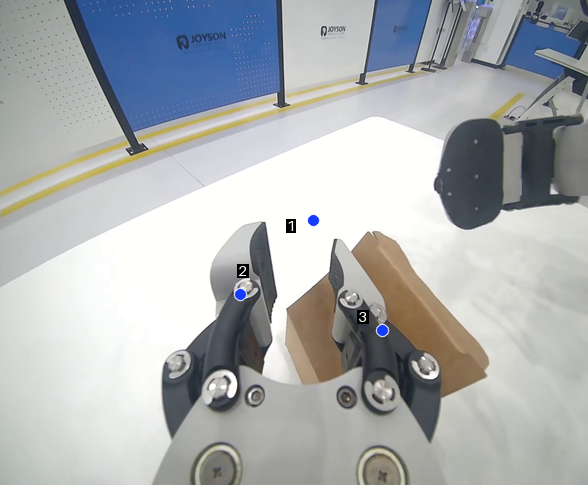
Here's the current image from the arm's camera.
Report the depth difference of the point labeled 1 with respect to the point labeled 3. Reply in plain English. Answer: By about 273mm.
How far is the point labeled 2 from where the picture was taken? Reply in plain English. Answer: It's about 84mm away.
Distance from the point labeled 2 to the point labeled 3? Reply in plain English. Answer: Estimated: 53mm.
